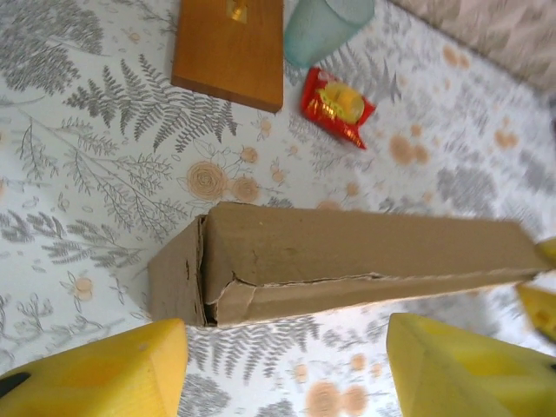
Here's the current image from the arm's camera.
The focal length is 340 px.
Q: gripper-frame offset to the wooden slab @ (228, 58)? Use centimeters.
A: left by 5.8, then up by 5.9, then forward by 32.2
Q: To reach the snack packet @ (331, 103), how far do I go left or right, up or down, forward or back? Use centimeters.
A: right by 5.7, then up by 0.9, then forward by 34.5
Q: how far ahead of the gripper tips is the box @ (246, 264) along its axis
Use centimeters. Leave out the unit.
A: 4.5
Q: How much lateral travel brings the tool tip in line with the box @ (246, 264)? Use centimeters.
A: left by 1.6
